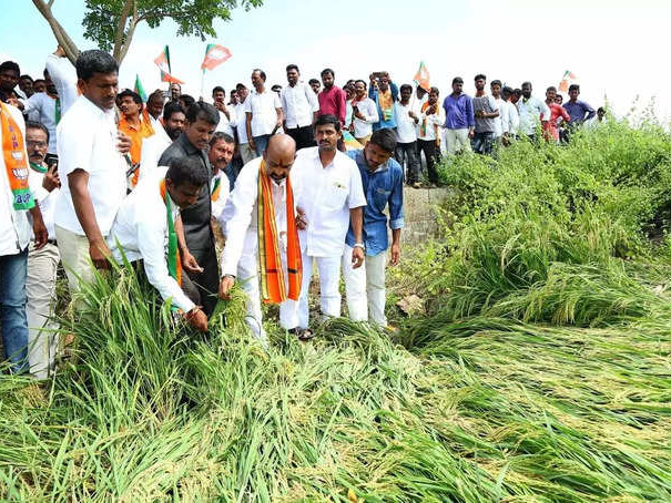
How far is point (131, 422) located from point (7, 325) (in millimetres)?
1077

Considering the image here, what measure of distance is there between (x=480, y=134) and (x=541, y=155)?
1746 millimetres

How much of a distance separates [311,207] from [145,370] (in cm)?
192

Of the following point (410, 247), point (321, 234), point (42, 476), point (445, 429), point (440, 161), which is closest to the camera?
point (42, 476)

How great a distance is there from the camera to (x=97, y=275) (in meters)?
2.60

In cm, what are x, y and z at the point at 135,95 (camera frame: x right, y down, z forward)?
(-168, -131, 445)

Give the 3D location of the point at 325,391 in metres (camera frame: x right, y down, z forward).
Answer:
(-0.05, 0.72, 2.71)

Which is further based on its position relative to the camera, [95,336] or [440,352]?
[440,352]

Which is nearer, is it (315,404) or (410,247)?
(315,404)

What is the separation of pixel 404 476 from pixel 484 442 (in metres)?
0.43

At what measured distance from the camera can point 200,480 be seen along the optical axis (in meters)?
2.12

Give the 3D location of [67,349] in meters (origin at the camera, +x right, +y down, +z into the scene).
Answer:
(-1.35, 0.49, 2.65)

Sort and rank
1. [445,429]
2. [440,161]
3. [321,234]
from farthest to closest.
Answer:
[440,161] > [321,234] > [445,429]

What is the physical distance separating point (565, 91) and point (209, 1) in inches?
295

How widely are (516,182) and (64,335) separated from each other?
4.71m

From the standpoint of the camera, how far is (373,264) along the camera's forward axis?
14.7 feet

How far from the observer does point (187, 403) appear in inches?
105

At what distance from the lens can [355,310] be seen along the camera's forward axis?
423cm

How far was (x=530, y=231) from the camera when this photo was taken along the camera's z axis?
4.41 m

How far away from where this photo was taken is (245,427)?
7.95ft

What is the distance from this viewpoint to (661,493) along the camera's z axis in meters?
2.04

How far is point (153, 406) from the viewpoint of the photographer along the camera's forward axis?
2574mm

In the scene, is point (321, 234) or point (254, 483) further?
point (321, 234)
